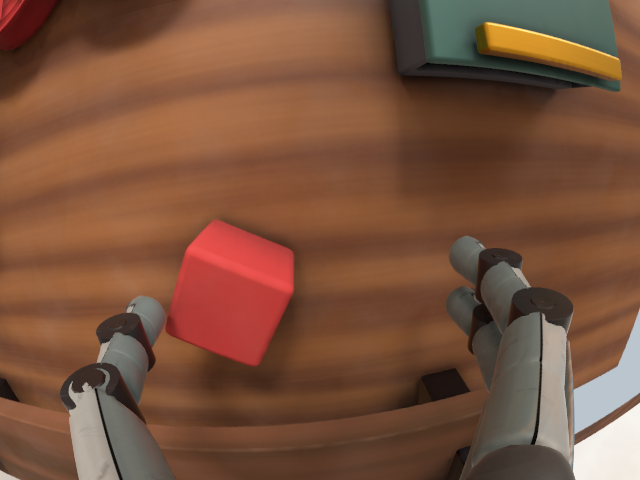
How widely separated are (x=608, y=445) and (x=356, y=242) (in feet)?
10.03

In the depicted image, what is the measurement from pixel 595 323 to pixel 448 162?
0.790ft

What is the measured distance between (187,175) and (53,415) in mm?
188

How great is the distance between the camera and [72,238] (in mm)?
168

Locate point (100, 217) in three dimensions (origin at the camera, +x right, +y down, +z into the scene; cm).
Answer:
(-13.4, -1.4, 16.6)

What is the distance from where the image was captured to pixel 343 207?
176 mm

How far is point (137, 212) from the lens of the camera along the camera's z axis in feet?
0.55

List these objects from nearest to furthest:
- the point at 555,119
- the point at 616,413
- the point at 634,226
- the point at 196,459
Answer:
the point at 196,459 → the point at 555,119 → the point at 634,226 → the point at 616,413

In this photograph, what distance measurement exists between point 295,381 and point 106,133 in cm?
20.2

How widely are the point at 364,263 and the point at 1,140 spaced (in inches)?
10.58

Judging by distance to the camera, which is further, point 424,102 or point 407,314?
point 407,314

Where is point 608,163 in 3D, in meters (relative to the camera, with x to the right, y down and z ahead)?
(0.229, -0.061, 0.179)

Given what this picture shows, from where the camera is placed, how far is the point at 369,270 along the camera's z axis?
0.19 metres

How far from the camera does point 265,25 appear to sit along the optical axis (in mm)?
142

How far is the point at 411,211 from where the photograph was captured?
0.18 metres

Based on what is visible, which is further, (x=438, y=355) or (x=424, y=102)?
(x=438, y=355)

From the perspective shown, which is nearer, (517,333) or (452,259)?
(517,333)

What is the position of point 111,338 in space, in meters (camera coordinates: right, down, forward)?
(-0.070, 0.033, 0.089)

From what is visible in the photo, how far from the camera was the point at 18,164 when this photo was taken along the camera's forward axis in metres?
0.15

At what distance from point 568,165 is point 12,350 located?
491mm

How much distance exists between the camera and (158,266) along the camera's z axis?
0.586 feet

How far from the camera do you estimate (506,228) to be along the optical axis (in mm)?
188

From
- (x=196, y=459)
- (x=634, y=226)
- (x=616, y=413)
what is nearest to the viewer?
(x=196, y=459)
